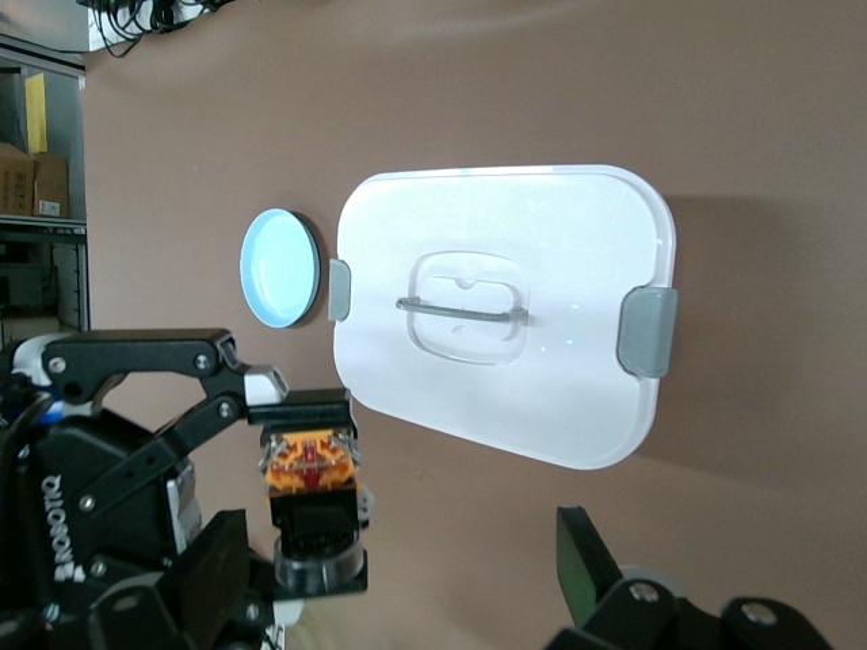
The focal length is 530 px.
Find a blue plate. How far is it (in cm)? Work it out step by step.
Position in the image: (282, 267)
Endpoints: (281, 209), (281, 327)
Span in the image = 327 - 209 = 118 px
True span ≈ 18.3 cm
Distance from the camera = focal length * true span / span in the image = 530 * 18.3 / 118 = 82.2 cm
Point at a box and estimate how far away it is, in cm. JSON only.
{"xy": [500, 312], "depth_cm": 44.4}
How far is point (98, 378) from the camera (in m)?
0.205
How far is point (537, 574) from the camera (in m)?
0.614
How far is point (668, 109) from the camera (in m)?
0.489
